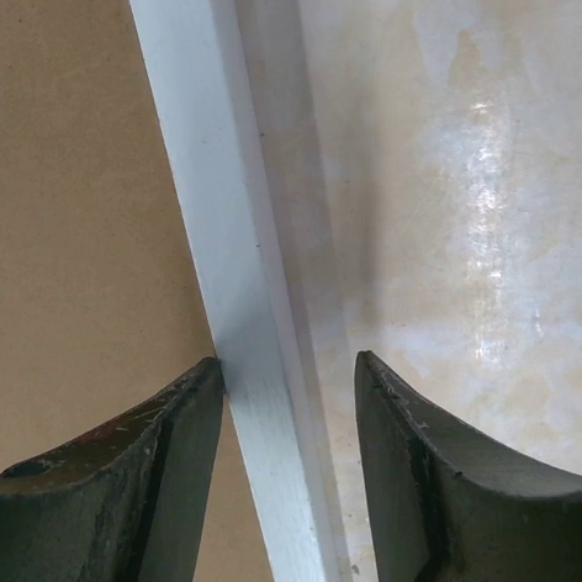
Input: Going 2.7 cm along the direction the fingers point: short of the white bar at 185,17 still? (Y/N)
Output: Y
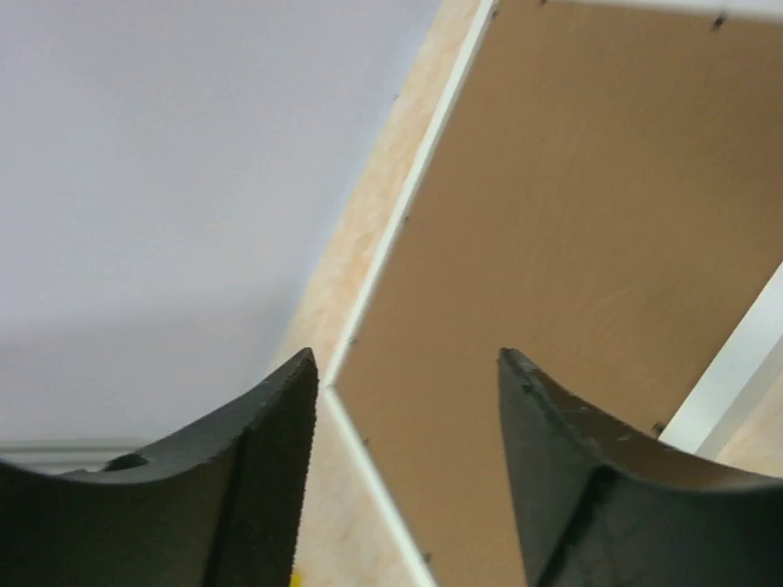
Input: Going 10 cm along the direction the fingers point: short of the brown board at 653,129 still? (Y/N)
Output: Y
